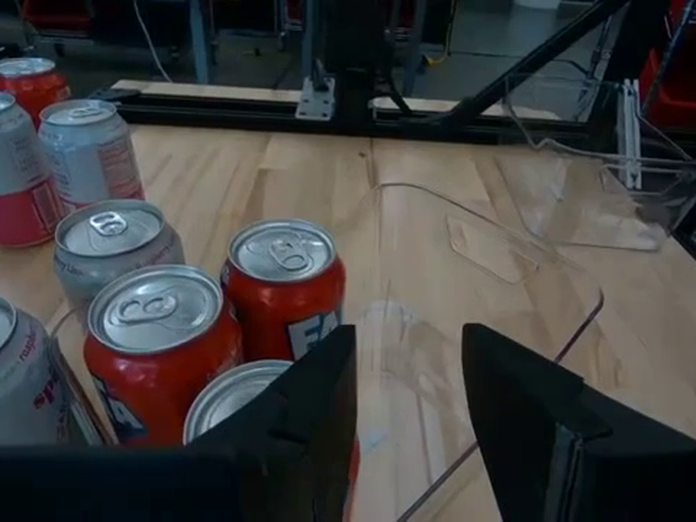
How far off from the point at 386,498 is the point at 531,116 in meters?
0.656

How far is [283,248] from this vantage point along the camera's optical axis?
0.241 m

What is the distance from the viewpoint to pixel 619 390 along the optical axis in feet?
1.108

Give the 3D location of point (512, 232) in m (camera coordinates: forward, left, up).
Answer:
(0.502, -0.178, 0.030)

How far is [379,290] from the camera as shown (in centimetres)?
41.3

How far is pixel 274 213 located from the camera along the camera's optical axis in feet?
1.654

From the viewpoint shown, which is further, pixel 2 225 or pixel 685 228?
pixel 685 228

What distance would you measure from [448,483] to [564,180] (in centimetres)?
45.7

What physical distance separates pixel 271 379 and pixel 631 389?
0.298m

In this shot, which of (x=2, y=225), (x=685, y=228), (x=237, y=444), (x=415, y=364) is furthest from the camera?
(x=685, y=228)

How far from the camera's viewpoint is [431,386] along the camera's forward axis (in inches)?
13.17

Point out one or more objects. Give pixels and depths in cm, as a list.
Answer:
- cans (282, 276): 22.4 cm

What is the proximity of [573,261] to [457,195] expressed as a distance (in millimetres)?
157

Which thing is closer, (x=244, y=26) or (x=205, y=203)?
(x=205, y=203)

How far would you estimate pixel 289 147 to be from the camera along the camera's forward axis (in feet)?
2.100

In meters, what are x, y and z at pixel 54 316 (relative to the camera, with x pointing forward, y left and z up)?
(0.368, 0.228, -0.043)

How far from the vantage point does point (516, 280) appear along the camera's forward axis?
0.435 meters

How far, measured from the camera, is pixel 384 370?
0.343 metres
